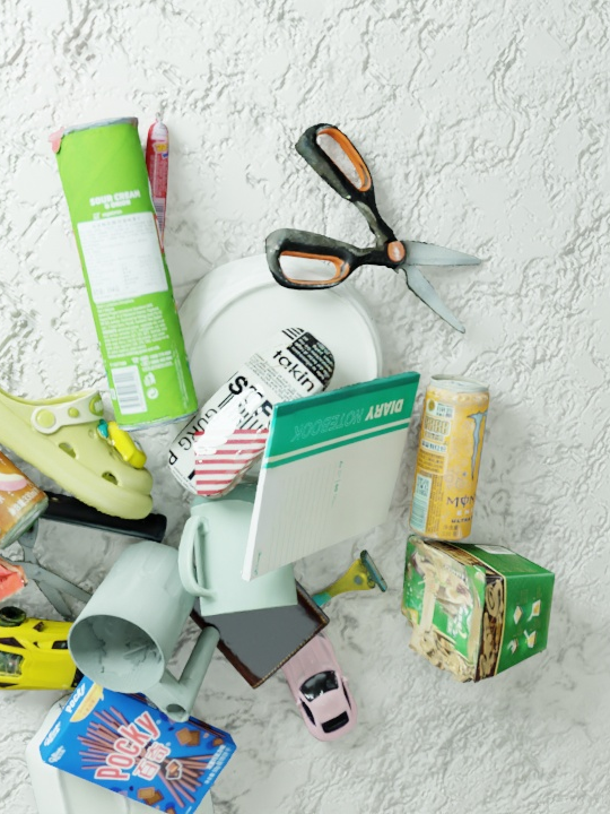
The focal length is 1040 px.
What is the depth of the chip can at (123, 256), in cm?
81.4
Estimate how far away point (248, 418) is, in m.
0.819
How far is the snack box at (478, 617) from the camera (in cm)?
97.8
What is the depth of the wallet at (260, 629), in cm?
94.4
